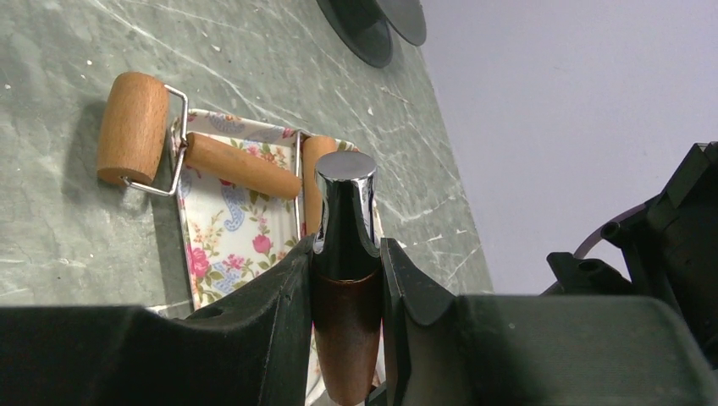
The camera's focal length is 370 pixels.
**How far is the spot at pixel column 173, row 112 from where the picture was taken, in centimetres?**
The spot at pixel column 173, row 112 appears at a camera distance of 25 centimetres.

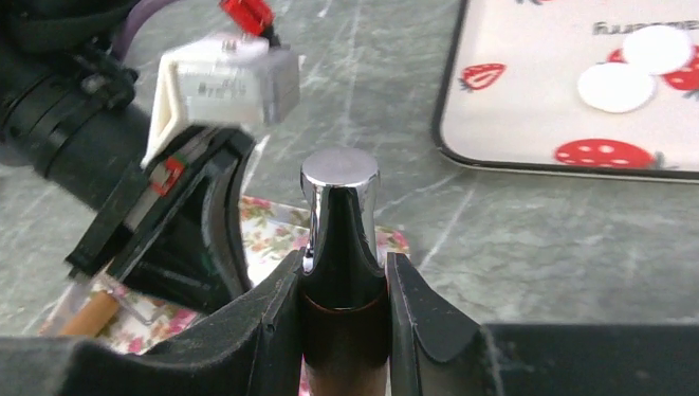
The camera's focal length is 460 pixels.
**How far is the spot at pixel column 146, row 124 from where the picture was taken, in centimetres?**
The spot at pixel column 146, row 124 appears at a camera distance of 24 centimetres.

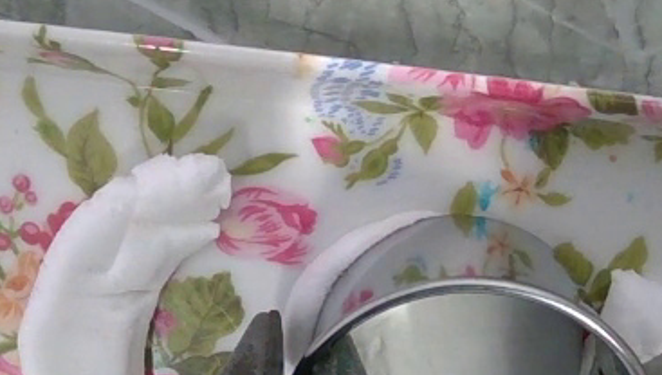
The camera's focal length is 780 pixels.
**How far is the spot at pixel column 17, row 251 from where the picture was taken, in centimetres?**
The spot at pixel column 17, row 251 appears at a camera distance of 15 centimetres.

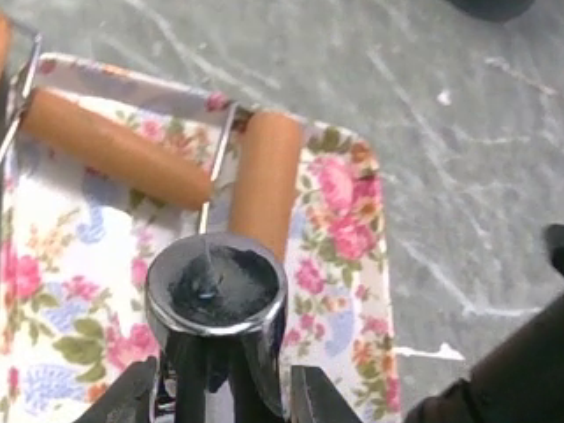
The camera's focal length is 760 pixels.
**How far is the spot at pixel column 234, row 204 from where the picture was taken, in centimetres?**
The spot at pixel column 234, row 204 appears at a camera distance of 38 centimetres.

